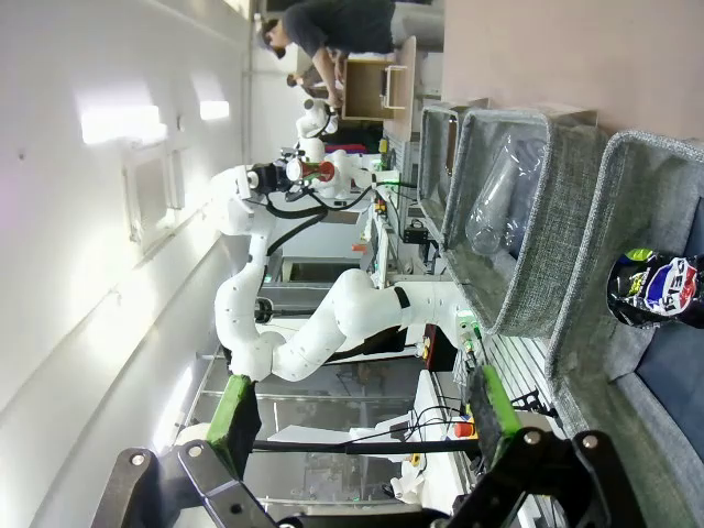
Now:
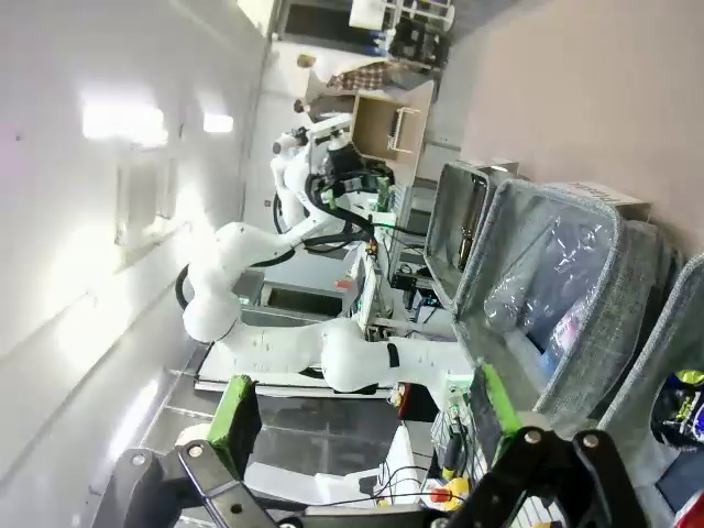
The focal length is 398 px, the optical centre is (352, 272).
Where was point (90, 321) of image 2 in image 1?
[118, 319]
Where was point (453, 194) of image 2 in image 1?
[436, 137]
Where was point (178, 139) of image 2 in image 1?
[177, 130]
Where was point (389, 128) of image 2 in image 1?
[380, 87]
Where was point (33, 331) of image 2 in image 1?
[64, 336]
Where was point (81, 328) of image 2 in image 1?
[110, 326]
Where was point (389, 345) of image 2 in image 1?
[396, 289]
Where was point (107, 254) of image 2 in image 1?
[123, 252]
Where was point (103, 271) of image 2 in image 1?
[124, 268]
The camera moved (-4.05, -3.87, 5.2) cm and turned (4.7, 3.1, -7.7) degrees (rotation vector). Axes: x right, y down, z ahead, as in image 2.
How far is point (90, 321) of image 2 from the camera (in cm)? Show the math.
Same point in image 1: (118, 319)
Lens distortion: too large to triangulate
Estimated depth: about 218.0 cm
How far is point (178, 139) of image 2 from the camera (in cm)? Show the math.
Same point in image 1: (177, 130)
Lens distortion: too large to triangulate
Estimated depth: about 313.6 cm
